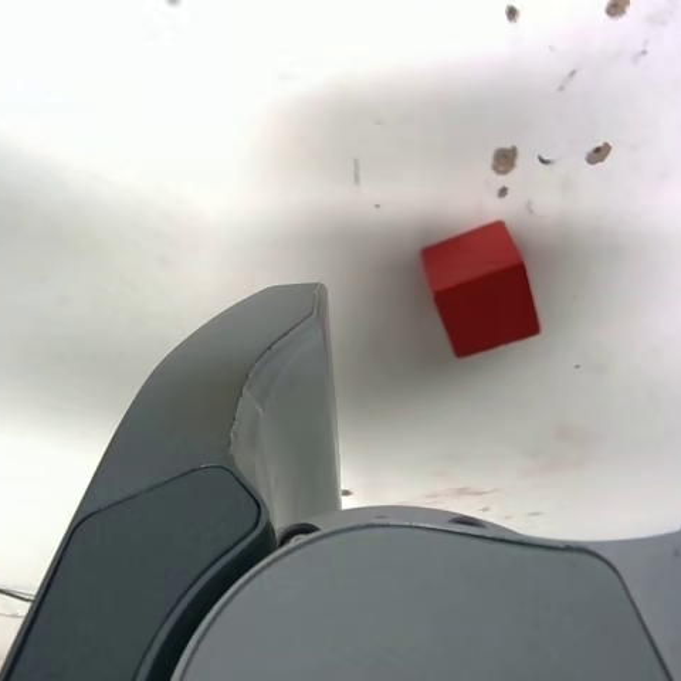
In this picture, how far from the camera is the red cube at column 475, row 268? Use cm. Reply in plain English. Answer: The red cube at column 475, row 268 has a depth from the camera of 23.3 centimeters.
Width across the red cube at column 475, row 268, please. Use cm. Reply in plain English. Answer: The red cube at column 475, row 268 measures 3.9 centimeters across.
